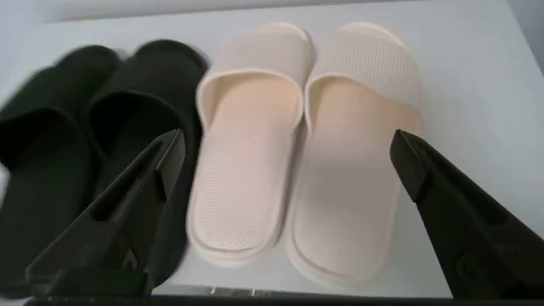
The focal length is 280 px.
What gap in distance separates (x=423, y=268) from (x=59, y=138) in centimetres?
37.9

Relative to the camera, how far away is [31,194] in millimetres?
285

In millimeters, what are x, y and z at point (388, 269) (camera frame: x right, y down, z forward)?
(102, 99, 234)

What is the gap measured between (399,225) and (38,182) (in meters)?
0.363

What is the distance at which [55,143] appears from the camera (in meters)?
0.297

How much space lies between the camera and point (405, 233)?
9.74 inches

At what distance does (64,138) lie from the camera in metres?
0.296

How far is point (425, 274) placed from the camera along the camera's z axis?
229mm

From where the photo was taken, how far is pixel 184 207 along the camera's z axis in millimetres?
272

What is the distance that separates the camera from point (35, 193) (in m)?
0.285

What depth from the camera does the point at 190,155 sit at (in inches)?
10.78

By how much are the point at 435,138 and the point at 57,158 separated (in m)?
0.402

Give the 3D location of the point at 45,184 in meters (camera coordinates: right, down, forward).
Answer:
(-0.232, 0.033, 0.287)

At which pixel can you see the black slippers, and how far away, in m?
(81, 153), 0.288 m

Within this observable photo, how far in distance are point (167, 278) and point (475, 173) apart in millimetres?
309

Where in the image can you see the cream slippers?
[344, 178]
